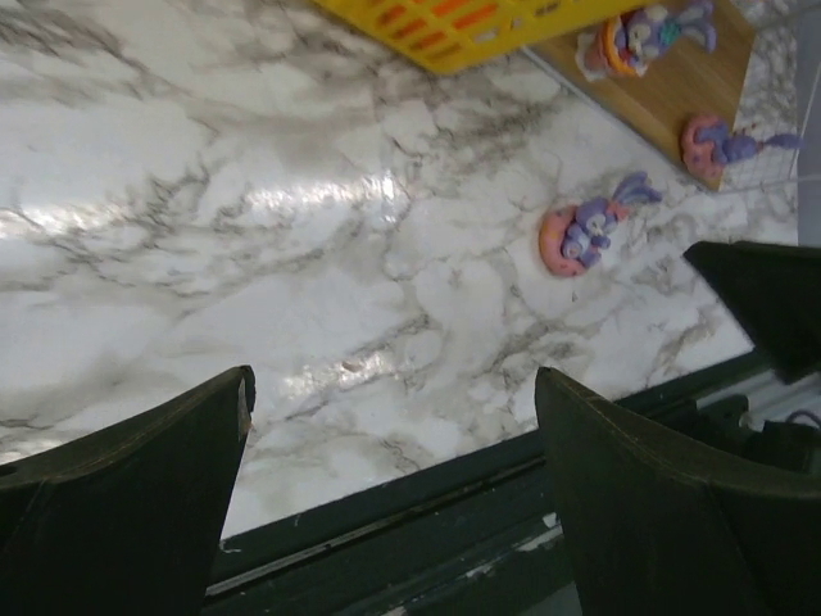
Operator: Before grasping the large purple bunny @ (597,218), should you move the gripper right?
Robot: Yes.
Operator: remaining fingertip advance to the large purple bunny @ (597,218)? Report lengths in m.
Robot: ~0.232 m.
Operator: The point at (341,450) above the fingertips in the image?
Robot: No.
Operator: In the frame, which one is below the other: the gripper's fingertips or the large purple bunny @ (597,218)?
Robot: The gripper's fingertips.
